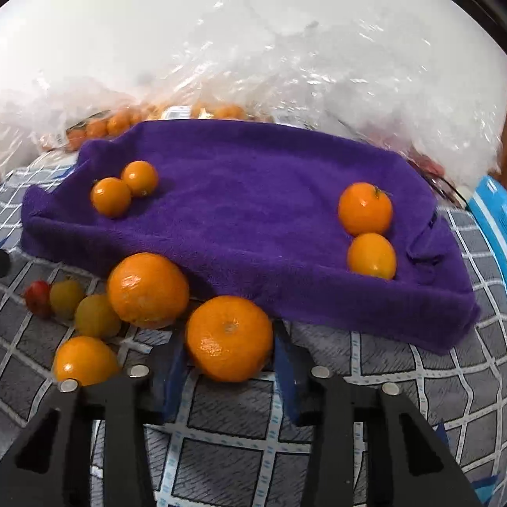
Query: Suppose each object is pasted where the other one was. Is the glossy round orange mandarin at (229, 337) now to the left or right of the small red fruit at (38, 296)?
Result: Left.
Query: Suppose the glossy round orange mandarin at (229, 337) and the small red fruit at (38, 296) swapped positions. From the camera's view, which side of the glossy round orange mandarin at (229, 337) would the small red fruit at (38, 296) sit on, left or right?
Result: Right.
